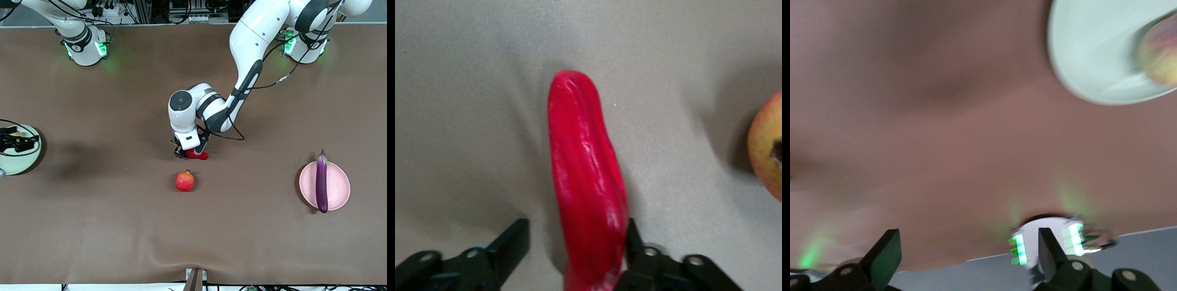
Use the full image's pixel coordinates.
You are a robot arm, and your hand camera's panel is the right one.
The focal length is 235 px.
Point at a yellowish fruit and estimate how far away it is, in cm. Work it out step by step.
Position in the image: (1160, 54)
Endpoints: (1157, 22), (1157, 83)
Apparent size = 83 - 22 = 61 px
Real size ≈ 6.6 cm
Depth = focal length · real size / apparent size = 235 · 6.6 / 61 = 25.4 cm
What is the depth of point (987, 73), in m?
0.306
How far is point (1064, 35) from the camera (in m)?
0.264
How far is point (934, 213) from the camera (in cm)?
58.9
